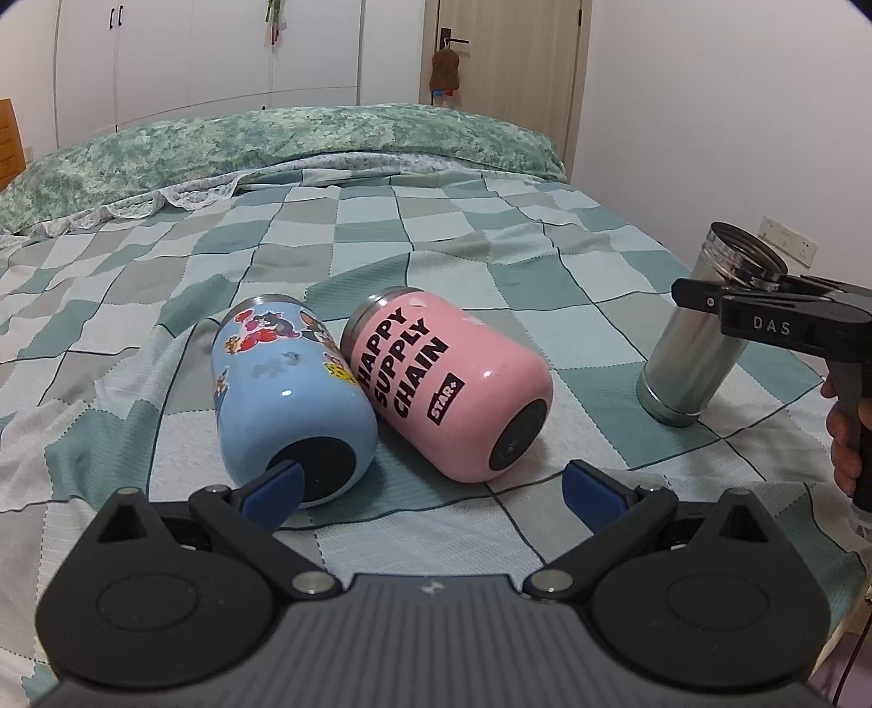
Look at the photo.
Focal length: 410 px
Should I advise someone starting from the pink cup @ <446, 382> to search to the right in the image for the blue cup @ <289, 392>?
No.
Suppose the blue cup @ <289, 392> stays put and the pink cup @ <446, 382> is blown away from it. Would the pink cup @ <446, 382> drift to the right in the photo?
Yes.
